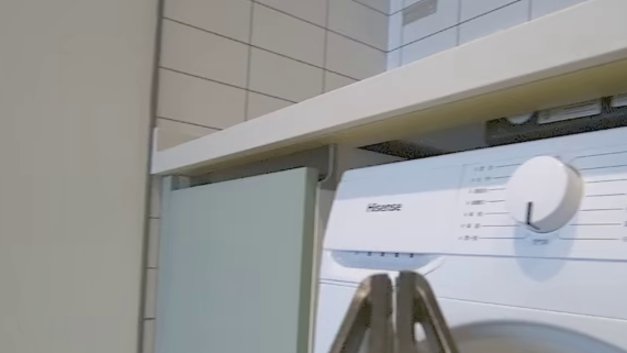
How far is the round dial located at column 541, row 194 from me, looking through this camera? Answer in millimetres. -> 380 millimetres.
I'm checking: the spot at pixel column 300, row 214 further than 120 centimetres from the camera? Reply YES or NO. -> NO.
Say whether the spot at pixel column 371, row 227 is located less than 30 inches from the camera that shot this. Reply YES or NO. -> YES.
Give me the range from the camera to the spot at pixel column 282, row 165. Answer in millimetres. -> 853 millimetres.
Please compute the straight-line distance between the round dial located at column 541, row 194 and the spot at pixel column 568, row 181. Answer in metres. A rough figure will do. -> 0.02 metres.
